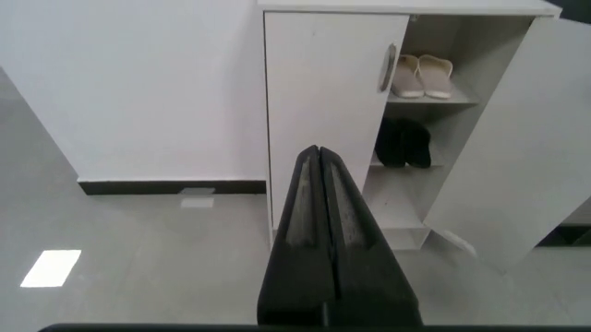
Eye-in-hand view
please estimate depth for the spot at pixel (350, 80) Answer: The spot at pixel (350, 80) sits about 55.7cm away.
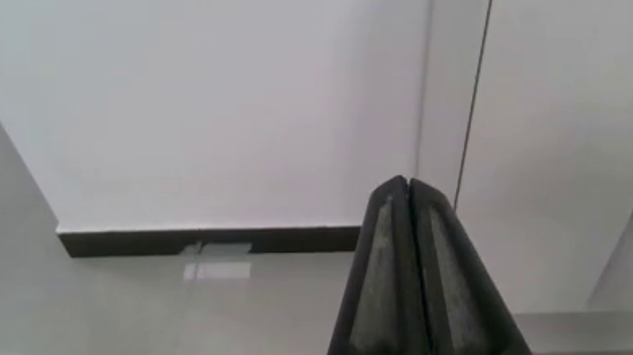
please estimate depth for the spot at pixel (594, 245) Answer: The spot at pixel (594, 245) sits about 69.4cm away.
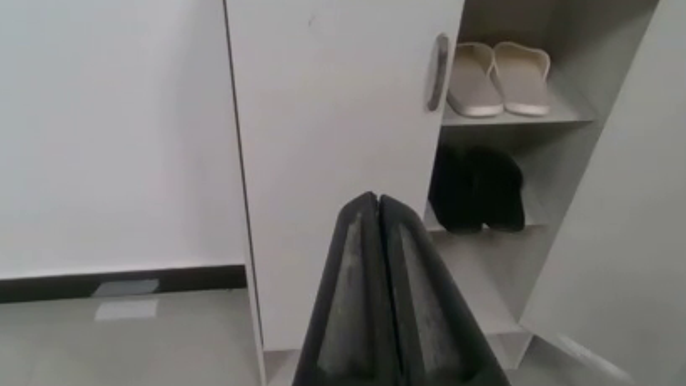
please estimate depth for the spot at pixel (378, 12) Answer: The spot at pixel (378, 12) sits about 55.4cm away.
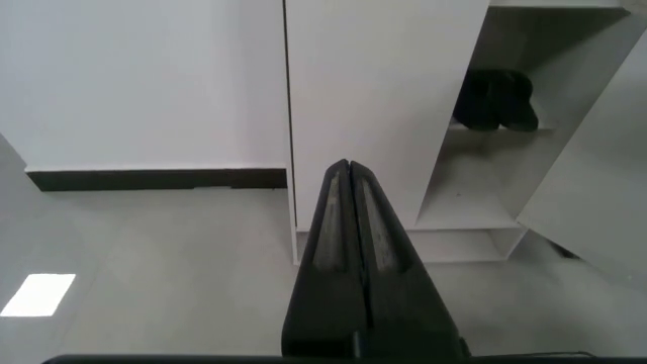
please estimate depth for the spot at pixel (162, 116) Answer: The spot at pixel (162, 116) sits about 75.2cm away.
